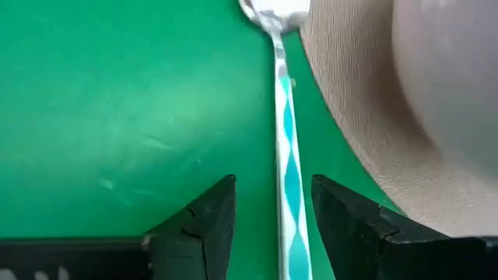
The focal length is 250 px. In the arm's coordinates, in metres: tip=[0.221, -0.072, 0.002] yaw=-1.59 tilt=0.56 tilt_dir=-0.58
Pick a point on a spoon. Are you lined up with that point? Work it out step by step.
Spoon: at (286, 133)
Going straight down, the gripper lands at: (264, 185)
Gap right in the picture ≈ 0.012 m
Gap up in the picture ≈ 0.025 m
Picture right, in the arm's axes = (cos(yaw), sin(yaw)) = (cos(-1.59), sin(-1.59)) = (-0.019, -1.000)
Picture up, in the arm's axes = (-sin(yaw), cos(yaw)) = (1.000, -0.019)
Move = gap right · picture right + gap up · picture up = 0.012 · (-0.019, -1.000) + 0.025 · (1.000, -0.019) = (0.025, -0.012) m
New position = tip + move = (0.221, -0.072) + (0.025, -0.012) = (0.246, -0.084) m
Distance to move = √(0.025² + (-0.012)²) = 0.028 m
Lined up (within 0.02 m)? 0.028 ≥ 0.02, so no
